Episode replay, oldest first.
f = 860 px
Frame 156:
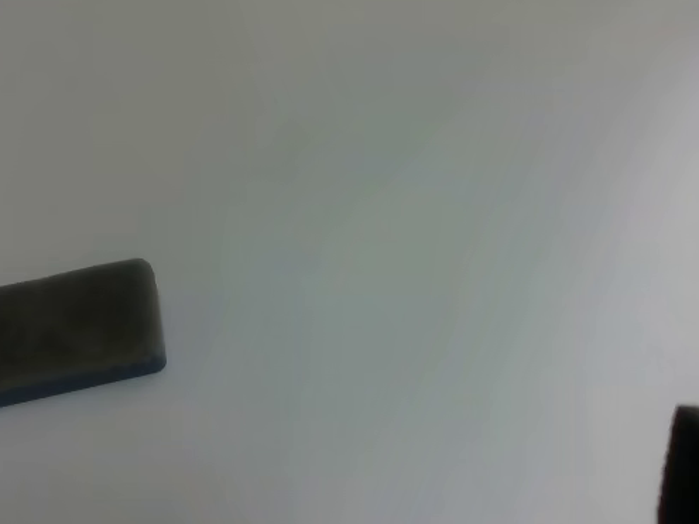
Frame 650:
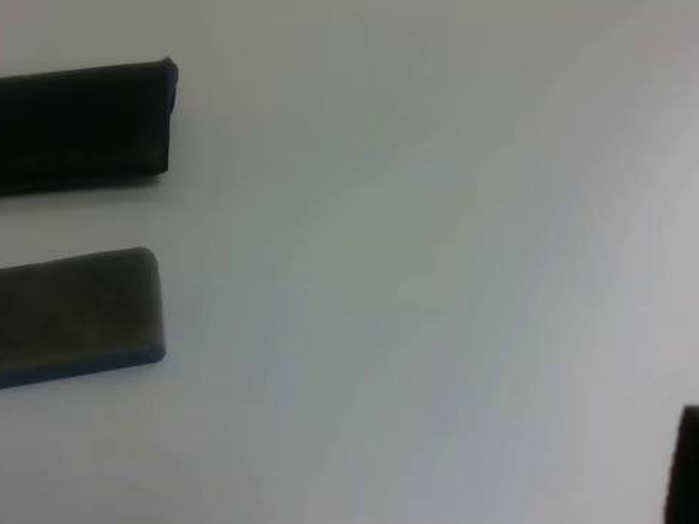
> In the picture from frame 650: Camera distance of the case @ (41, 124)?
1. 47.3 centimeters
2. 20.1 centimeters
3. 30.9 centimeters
1
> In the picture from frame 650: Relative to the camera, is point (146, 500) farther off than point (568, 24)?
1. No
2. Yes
1
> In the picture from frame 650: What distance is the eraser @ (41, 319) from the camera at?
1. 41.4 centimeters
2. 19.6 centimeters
1
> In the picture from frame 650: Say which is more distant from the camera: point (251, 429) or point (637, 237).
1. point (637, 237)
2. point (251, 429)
1
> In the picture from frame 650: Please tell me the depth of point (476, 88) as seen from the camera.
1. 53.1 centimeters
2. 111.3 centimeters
1
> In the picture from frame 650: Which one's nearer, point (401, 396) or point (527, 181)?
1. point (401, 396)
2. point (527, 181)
1
